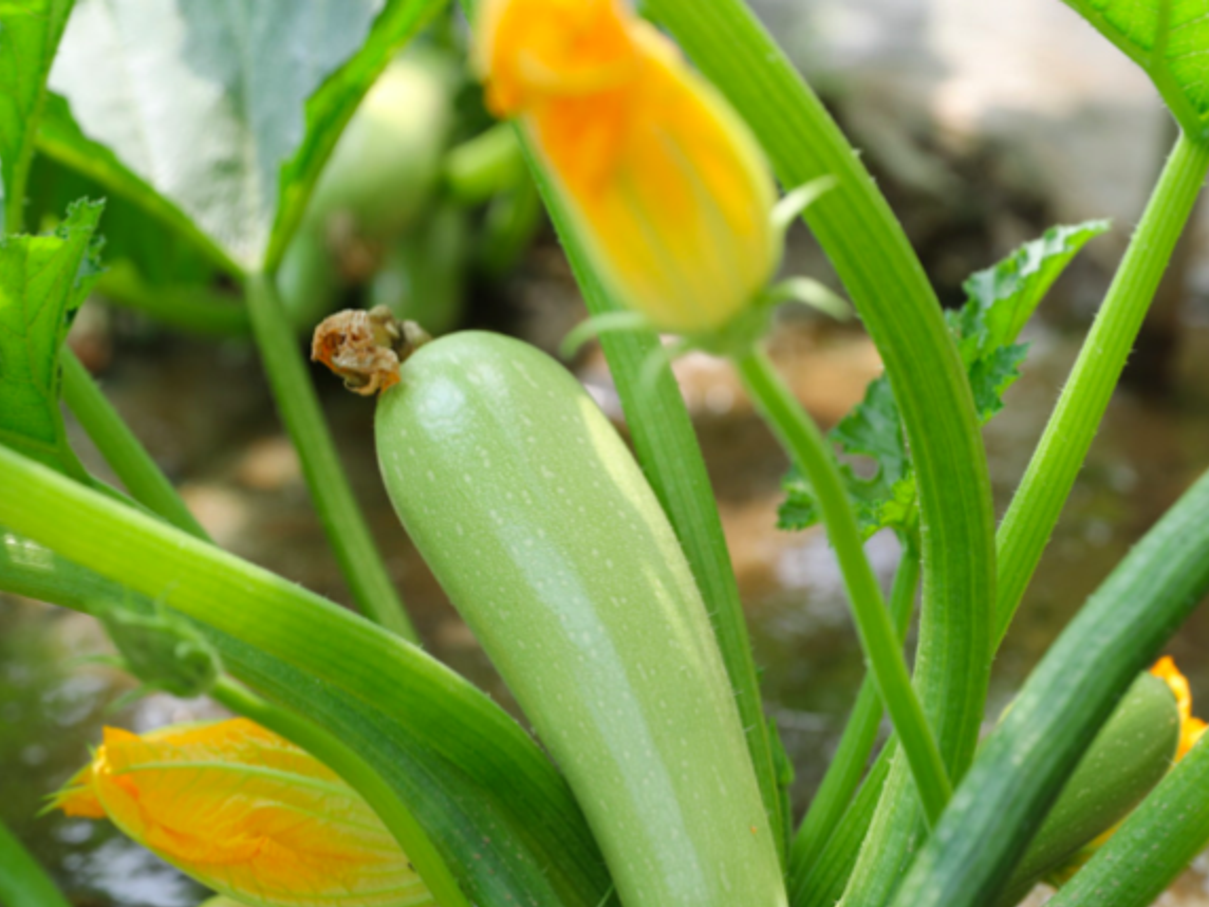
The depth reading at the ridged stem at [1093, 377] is 48.7 centimeters.
